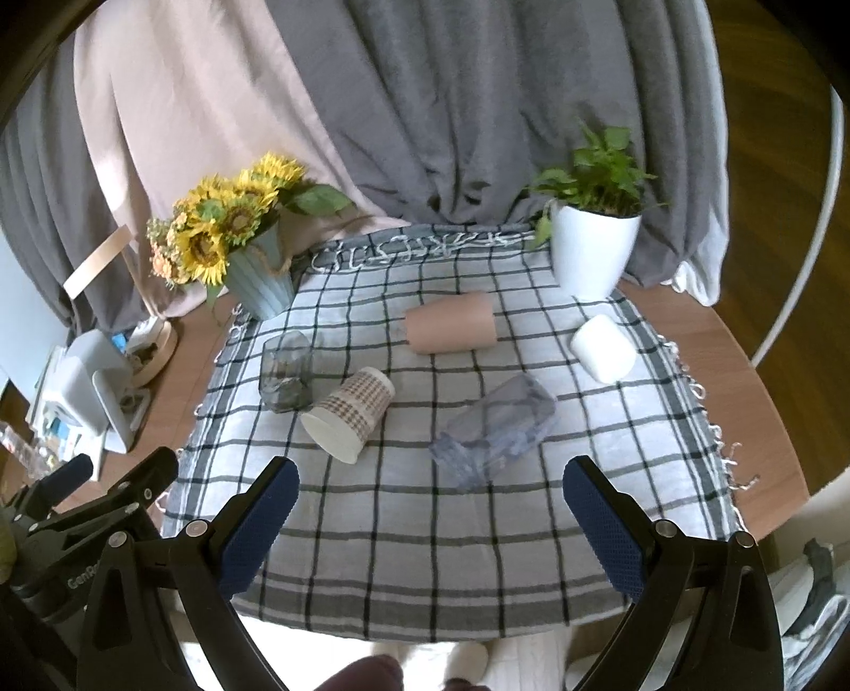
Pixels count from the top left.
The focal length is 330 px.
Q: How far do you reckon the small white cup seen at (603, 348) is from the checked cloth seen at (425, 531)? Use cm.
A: Approximately 27.4 centimeters
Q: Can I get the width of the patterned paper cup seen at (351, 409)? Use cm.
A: Approximately 6.0 centimeters
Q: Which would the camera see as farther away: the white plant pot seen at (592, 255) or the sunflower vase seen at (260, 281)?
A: The sunflower vase
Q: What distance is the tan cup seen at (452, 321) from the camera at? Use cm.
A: Approximately 38.6 centimeters
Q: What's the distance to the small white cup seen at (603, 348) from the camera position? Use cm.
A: Approximately 33.6 centimeters
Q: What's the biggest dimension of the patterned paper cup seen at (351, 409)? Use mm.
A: Approximately 105 millimeters
